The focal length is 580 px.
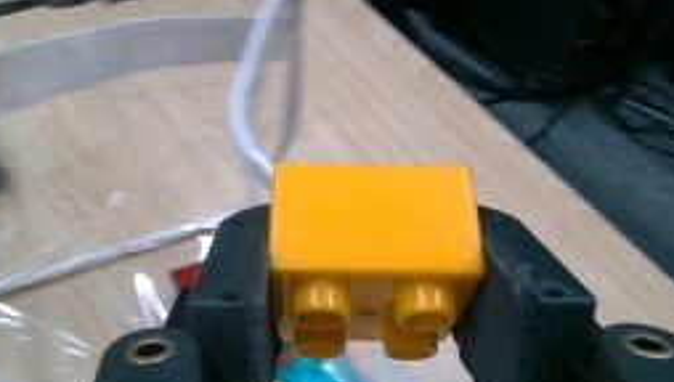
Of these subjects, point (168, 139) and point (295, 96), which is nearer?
point (295, 96)

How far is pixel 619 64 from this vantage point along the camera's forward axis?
5.939 feet

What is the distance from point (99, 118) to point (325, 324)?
41.5cm

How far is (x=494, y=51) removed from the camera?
1729 mm

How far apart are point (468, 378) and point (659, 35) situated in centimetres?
141.6

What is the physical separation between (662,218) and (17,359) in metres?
1.596

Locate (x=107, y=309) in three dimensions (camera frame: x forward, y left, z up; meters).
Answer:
(0.332, 0.135, -0.070)

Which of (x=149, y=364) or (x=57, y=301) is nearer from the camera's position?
(x=149, y=364)

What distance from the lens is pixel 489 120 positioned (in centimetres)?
54.0

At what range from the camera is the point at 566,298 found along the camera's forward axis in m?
0.071

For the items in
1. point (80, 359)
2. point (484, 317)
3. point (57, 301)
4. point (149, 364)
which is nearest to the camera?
point (149, 364)

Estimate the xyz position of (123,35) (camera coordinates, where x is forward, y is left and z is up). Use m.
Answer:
(0.258, 0.096, 0.070)

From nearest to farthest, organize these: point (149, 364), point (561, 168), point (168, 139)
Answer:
point (149, 364)
point (168, 139)
point (561, 168)

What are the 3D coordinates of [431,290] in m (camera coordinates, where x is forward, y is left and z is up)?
(0.082, -0.013, -0.014)

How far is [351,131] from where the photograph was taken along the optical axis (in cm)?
49.0

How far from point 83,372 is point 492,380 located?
283mm

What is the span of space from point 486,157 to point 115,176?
0.987 ft

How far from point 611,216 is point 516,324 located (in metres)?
1.581

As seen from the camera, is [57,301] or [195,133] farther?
[195,133]

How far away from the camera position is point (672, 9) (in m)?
1.410

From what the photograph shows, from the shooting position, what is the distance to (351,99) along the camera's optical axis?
0.522 meters

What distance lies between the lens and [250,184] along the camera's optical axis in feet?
1.396

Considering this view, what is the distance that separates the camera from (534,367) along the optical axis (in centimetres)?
7.3
